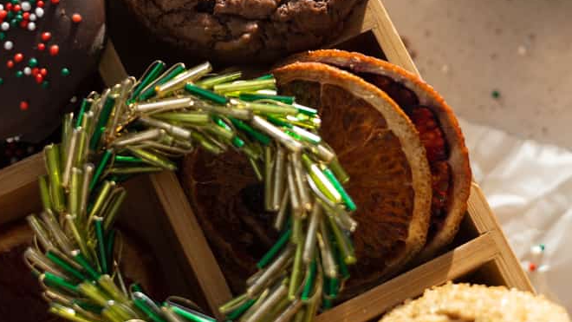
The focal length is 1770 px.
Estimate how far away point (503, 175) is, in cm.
50.6
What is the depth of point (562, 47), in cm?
52.3
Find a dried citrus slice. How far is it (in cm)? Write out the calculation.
Pixel: (369, 163)
Opposite edges: (328, 65), (409, 259)
Size in pixels = sqrt((409 - 328)^2 + (259 - 65)^2) = 210 px
Real size: about 5.2 cm
Distance from the camera = focal length * real size / size in pixels = 1770 * 5.2 / 210 = 43.8 cm
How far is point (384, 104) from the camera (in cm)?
42.4
